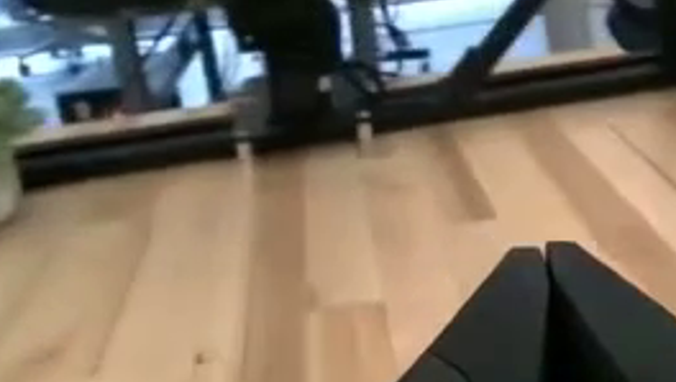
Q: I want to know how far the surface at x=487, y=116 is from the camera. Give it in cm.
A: 76.6
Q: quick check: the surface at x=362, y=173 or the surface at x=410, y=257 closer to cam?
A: surface at x=410, y=257
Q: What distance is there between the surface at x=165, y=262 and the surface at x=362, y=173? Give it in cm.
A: 17.8
